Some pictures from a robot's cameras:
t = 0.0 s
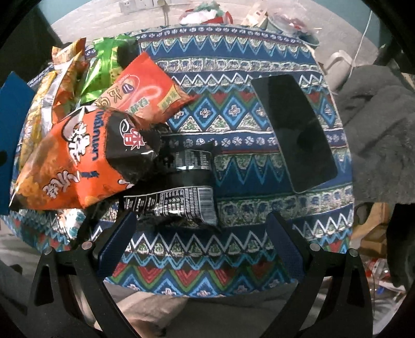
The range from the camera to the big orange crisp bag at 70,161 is 4.1 in.
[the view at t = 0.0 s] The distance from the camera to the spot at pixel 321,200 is 6.7 in.
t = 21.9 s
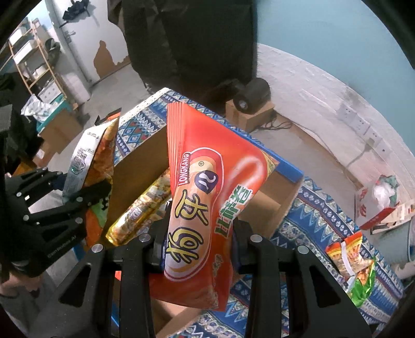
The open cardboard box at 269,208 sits 10.5 in from the camera.
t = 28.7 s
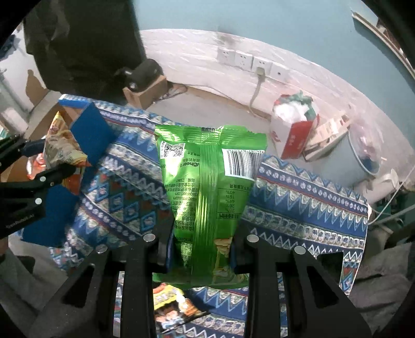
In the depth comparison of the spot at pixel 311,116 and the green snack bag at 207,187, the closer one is the green snack bag at 207,187.
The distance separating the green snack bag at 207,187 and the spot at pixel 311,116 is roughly 25.6 in.
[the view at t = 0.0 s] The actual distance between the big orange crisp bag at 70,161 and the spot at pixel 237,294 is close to 9.0 in.
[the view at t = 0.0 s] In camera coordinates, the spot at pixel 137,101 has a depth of 6.9 in.
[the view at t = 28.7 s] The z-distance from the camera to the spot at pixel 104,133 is 11.8 in.
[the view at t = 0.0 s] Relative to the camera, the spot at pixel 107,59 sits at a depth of 6.4 in.
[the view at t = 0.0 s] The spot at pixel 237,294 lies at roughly 5.7 in from the camera.
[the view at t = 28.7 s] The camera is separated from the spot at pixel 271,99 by 27.5 in.
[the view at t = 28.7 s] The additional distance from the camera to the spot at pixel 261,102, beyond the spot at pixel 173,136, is 25.6 in.
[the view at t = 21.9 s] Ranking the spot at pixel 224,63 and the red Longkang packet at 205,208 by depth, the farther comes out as the spot at pixel 224,63.
